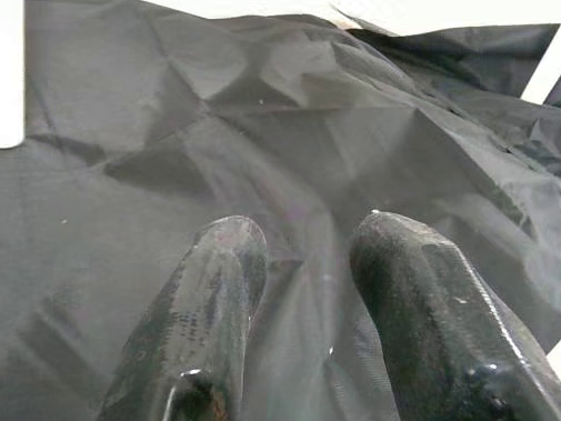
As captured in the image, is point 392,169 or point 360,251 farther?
point 392,169

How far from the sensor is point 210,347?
0.200ft

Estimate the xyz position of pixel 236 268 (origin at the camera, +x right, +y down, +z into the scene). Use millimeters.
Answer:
(-7, 10, 78)

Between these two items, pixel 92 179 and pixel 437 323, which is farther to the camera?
pixel 92 179

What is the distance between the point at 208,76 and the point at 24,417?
10.76 inches

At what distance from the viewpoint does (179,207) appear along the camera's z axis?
0.24 metres

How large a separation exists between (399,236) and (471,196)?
10.27 inches

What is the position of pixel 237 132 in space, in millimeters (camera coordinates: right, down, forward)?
(-29, -52, 307)

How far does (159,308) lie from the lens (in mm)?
67

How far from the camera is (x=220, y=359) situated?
0.06 meters

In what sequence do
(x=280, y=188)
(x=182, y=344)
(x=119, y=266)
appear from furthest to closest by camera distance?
(x=280, y=188)
(x=119, y=266)
(x=182, y=344)

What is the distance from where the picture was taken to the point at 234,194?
25.8cm

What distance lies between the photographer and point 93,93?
298 mm

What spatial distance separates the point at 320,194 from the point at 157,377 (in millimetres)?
225

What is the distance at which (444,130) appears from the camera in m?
0.37

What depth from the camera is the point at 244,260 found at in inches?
3.29

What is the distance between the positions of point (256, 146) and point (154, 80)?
9.7 cm

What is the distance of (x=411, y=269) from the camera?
73 millimetres

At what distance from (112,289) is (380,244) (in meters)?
0.13

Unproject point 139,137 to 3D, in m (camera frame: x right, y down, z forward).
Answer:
(-0.085, -0.044, 0.274)

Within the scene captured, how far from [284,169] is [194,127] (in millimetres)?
67

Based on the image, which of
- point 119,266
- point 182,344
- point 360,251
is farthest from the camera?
point 119,266
